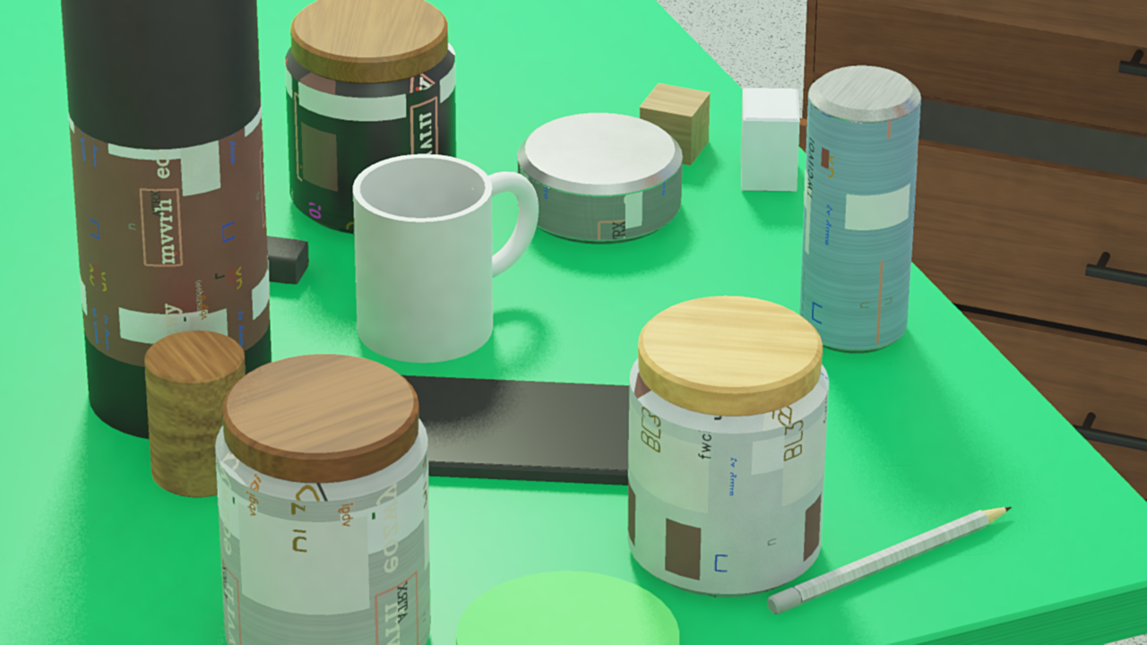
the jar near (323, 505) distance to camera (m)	1.56
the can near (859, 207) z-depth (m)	1.81
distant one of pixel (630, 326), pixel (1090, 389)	pixel (1090, 389)
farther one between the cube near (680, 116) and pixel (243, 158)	cube near (680, 116)
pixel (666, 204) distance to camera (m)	1.95
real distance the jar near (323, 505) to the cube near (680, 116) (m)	0.51
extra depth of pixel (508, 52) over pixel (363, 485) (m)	0.56
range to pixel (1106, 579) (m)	1.69
